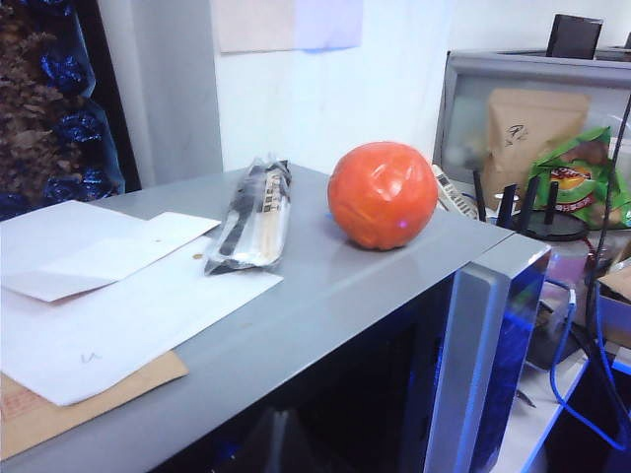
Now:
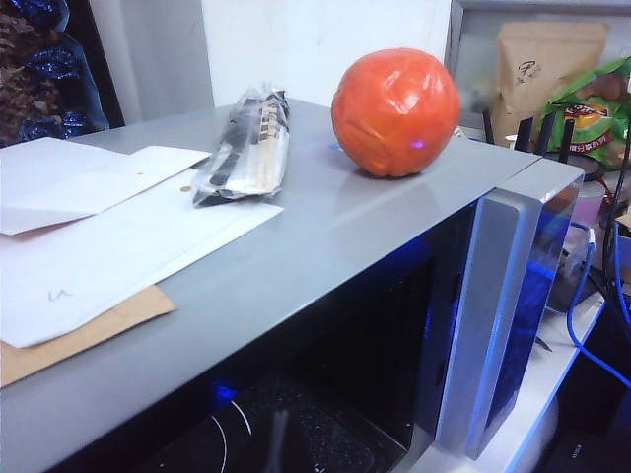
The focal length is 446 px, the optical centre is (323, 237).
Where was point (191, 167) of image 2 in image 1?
[203, 234]
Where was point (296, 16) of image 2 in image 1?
[300, 85]
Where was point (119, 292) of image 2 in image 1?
[142, 356]
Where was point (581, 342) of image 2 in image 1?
[564, 399]
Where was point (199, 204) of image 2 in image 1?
[210, 273]
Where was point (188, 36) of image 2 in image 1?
[202, 103]
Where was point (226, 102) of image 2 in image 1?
[234, 166]
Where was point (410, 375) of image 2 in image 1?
[395, 431]
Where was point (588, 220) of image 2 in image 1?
[573, 277]
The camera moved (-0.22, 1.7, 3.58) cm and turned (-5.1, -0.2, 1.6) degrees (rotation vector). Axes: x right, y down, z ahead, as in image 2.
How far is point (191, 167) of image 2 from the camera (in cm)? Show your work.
Same point in image 1: (203, 234)
Lens distortion: small
With the camera's turn undone = (203, 234) rotated by (5.1, 0.2, -1.6) degrees = (204, 198)
Parallax in y = 198 − 167 = 31 px
Pixels from centre = 198 − 237 = -39 px
Depth = (focal length × move down − pixels from centre × move ahead) / parallax = (446 × 1.7 − (-39) × 3.58) / 31 = (758.2 − (-139.62)) / 31 = 897.82 / 31 = 29.0 cm
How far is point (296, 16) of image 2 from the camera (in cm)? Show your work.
Same point in image 1: (300, 85)
Lens distortion: small
With the camera's turn undone = (300, 85) rotated by (5.1, 0.2, -1.6) degrees = (296, 40)
Parallax in y = 40 − 16 = 24 px
Pixels from centre = 40 − 237 = -197 px
Depth = (focal length × move down − pixels from centre × move ahead) / parallax = (446 × 1.7 − (-197) × 3.58) / 24 = (758.2 − (-705.26)) / 24 = 1463.46 / 24 = 61.0 cm
